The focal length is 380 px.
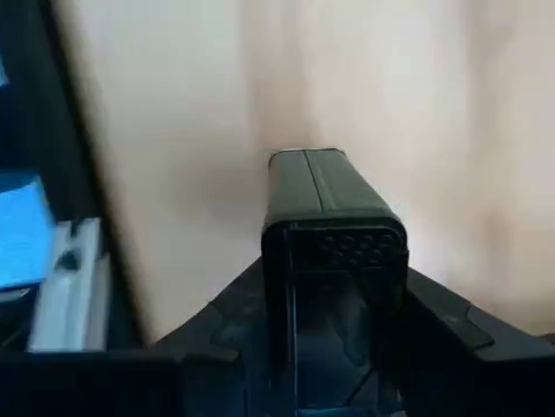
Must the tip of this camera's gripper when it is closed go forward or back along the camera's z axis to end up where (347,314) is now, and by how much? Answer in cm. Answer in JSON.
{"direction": "back", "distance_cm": 3.0}

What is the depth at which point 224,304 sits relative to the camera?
7.3 cm

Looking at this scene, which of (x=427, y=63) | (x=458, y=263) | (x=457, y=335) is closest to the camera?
(x=457, y=335)

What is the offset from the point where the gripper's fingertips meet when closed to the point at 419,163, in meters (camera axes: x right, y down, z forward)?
(0.051, -0.040, 0.067)

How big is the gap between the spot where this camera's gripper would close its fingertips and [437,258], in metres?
0.104

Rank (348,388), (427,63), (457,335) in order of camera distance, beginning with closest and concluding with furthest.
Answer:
1. (457,335)
2. (348,388)
3. (427,63)

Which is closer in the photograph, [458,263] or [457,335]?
[457,335]

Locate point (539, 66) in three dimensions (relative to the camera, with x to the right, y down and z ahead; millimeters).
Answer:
(120, -65, 164)

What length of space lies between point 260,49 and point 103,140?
0.263ft

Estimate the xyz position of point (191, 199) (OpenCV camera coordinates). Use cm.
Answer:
(-4.0, -0.4, 17.9)

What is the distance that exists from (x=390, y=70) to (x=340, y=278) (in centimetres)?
12.1

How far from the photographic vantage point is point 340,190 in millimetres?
92

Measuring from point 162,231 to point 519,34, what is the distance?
0.610 ft

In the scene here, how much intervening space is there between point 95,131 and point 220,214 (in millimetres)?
66

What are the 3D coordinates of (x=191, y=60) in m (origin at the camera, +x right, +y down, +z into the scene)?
(-0.036, -0.063, 0.162)

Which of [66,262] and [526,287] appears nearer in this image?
[66,262]

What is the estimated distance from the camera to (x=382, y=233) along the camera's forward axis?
0.074m

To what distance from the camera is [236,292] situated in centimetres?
7.9

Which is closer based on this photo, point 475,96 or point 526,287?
point 475,96

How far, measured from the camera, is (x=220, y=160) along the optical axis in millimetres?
174

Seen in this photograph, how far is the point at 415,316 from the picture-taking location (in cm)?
8.0

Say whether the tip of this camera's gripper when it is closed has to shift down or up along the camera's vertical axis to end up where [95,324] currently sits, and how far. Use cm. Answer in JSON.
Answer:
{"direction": "down", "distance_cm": 3.1}

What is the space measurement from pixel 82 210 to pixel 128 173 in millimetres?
26

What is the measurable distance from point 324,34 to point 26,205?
153 mm

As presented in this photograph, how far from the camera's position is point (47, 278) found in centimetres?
17.1

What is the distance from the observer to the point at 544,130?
0.564 ft

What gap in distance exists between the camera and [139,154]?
173mm
